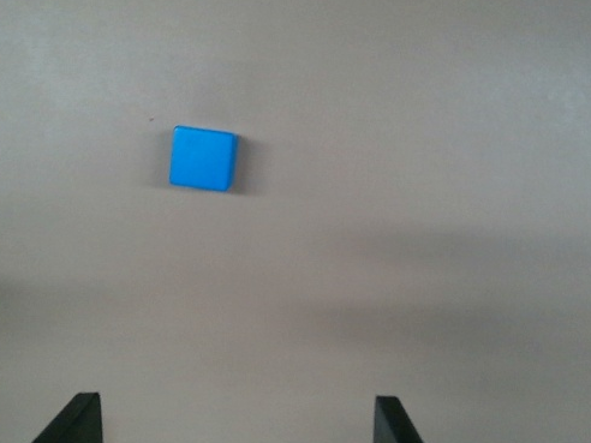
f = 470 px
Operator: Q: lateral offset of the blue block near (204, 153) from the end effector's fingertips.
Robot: It's 4.3 cm to the left.
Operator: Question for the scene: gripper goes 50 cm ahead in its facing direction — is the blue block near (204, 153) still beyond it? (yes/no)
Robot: No.
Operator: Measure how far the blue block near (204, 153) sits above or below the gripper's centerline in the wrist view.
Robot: It's 10.4 cm up.
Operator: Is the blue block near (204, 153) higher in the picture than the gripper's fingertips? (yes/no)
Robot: Yes.
